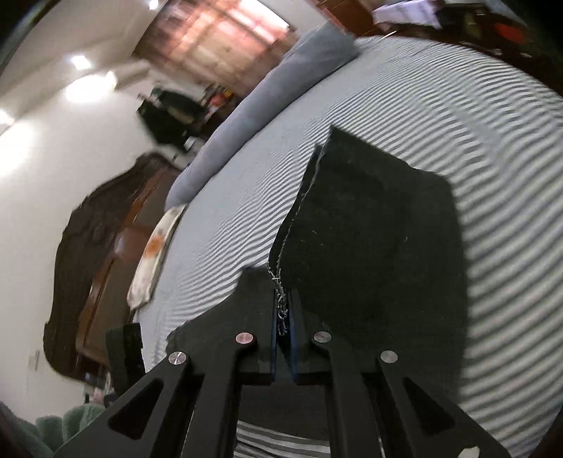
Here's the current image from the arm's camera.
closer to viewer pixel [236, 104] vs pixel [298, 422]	Pixel [298, 422].
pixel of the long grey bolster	[264, 95]
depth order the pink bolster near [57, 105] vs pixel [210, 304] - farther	Pink bolster not visible.
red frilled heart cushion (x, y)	Can't see any red frilled heart cushion.
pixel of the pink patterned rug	Pink patterned rug not found.
